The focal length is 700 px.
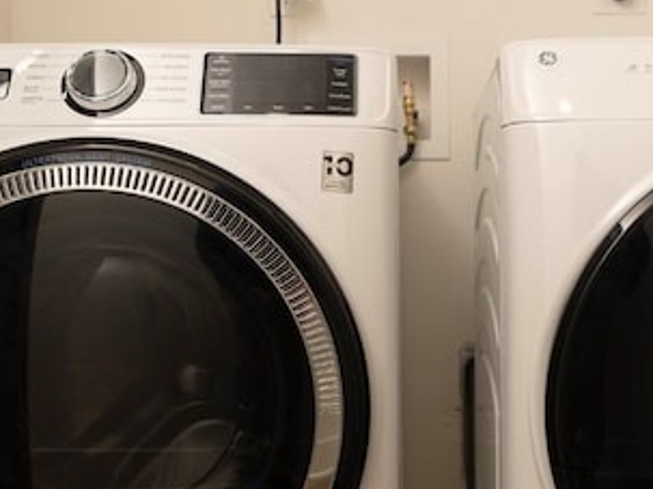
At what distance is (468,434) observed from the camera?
119 cm

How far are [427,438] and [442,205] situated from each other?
431 millimetres

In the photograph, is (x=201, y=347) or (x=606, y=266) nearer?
(x=606, y=266)

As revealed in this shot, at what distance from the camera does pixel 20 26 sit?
4.59ft

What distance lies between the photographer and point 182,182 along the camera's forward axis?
30.1 inches

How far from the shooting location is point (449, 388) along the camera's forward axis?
1268 millimetres

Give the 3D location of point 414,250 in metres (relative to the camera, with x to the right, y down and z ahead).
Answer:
(0.17, 0.01, 1.27)

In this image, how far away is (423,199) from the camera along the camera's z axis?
1.27 m

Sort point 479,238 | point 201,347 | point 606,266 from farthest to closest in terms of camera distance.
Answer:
point 479,238 → point 201,347 → point 606,266

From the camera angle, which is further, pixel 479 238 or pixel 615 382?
pixel 479 238

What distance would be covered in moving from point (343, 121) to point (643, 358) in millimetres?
402

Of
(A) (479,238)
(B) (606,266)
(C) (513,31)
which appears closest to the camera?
(B) (606,266)

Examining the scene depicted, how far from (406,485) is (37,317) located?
76 centimetres

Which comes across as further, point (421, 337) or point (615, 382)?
point (421, 337)

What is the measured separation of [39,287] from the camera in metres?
0.81

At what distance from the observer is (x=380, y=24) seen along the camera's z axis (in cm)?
128

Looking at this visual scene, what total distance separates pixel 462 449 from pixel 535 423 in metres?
0.60

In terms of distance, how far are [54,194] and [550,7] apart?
906 mm

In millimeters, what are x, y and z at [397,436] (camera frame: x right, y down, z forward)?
(82, 214, 772)

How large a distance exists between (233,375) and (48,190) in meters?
0.27

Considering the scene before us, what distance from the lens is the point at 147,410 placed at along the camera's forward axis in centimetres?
80

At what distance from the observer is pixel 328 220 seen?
2.50 feet

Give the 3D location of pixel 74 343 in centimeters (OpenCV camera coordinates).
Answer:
(-26, 11, 81)
